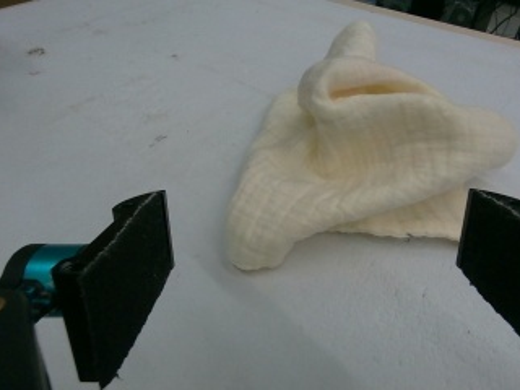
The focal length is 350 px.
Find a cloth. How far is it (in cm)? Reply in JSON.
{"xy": [364, 155], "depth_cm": 19.2}
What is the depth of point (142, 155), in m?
0.251
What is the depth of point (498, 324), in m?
0.160
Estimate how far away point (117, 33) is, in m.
0.417
